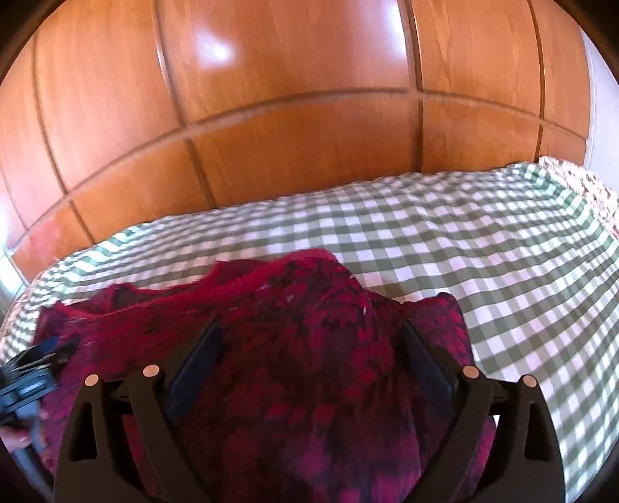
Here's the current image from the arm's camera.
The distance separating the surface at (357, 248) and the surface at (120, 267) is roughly 37.5 centimeters.
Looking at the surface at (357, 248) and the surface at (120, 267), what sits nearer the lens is the surface at (357, 248).
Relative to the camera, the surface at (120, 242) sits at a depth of 38.2 centimeters.
